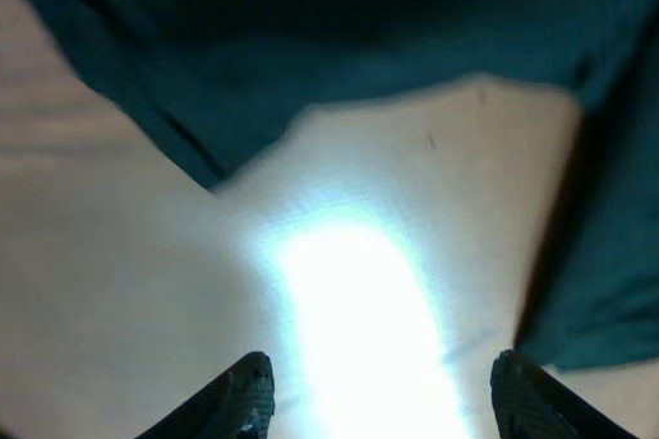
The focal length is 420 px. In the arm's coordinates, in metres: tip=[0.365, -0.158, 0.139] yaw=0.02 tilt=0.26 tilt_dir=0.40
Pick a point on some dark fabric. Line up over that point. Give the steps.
Dark fabric: at (211, 65)
Spot straight below the gripper: (318, 194)
Offset right in the image ≈ -0.048 m
Offset up in the image ≈ 0.067 m
Image right, in the arm's axes = (cos(yaw), sin(yaw)) = (cos(0.02), sin(0.02)) = (1.000, 0.020)
Image up, in the arm's axes = (-sin(yaw), cos(yaw)) = (-0.020, 1.000)
Move = offset right * image right + offset up * image up = -0.048 * (1.000, 0.020) + 0.067 * (-0.020, 1.000) = (-0.049, 0.066) m
Goal = tip + move = (0.365, -0.158) + (-0.049, 0.066) = (0.316, -0.092) m
Length of the move = sqrt((-0.049)^2 + 0.066^2) = 0.082 m
Lined up before moving (within 0.02 m)? 0.082 >= 0.02, so no
